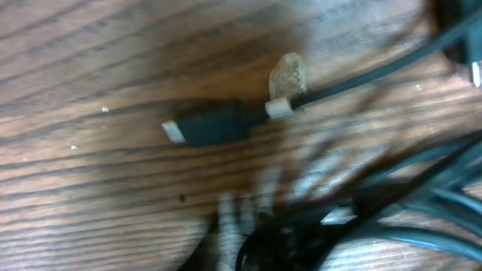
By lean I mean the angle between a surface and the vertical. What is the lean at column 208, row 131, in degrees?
about 80°
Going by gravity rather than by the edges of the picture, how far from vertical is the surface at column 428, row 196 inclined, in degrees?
about 85°
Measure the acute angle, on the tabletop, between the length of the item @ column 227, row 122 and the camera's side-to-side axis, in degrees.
about 12°
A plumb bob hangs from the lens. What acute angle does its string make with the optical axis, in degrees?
about 21°
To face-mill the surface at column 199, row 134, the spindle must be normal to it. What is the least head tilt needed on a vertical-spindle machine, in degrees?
about 10°
